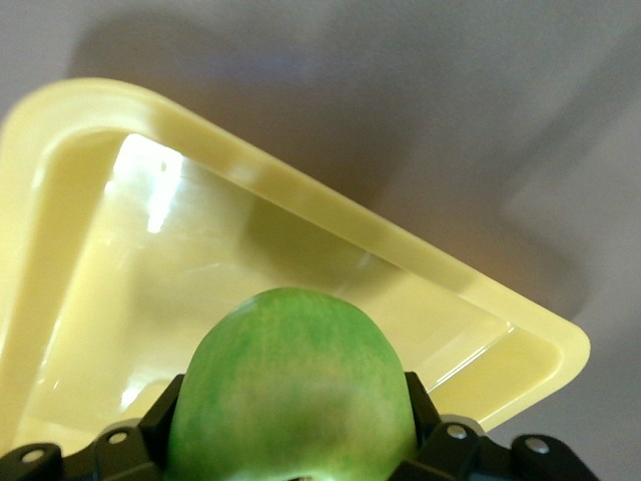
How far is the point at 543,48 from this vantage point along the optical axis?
0.438 ft

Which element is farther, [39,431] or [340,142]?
[39,431]

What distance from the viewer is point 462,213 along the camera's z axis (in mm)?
174

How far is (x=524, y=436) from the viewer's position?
0.105 metres

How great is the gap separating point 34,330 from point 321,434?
6.03 inches

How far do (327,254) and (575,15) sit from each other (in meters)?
0.126

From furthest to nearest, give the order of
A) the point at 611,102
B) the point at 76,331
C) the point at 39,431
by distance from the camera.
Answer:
1. the point at 39,431
2. the point at 76,331
3. the point at 611,102

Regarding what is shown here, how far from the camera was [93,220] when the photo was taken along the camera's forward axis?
0.157 meters

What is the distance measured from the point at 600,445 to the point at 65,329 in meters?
0.410

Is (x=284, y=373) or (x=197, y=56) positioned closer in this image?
(x=284, y=373)

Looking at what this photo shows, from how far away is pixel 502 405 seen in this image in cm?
22.2

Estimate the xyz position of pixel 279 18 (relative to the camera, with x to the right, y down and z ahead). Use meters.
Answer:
(-0.014, -0.072, 0.124)

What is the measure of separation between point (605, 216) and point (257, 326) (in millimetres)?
169

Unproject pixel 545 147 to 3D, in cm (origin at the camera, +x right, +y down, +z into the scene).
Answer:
(9.1, -3.8, 15.6)

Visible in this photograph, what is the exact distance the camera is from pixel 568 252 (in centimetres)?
19.1

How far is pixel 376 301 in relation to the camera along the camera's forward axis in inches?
7.91

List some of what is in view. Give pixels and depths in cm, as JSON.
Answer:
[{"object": "apple", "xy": [294, 386], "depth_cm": 10.2}, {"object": "tray", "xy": [331, 215], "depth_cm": 13.2}]

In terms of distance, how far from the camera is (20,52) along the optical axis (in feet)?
0.414
